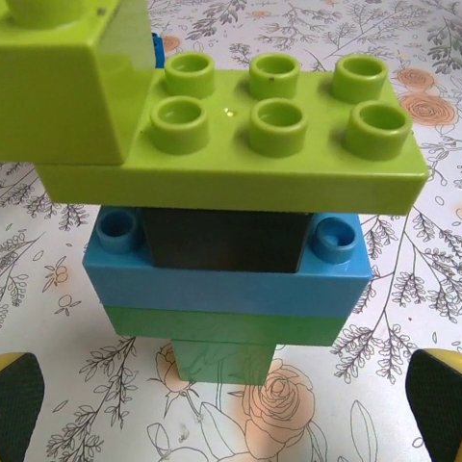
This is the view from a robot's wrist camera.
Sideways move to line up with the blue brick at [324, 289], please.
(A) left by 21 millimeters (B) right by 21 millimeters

(B)

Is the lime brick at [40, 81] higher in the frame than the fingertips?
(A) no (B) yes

(B)

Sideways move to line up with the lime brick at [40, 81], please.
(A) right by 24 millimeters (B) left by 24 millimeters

(B)

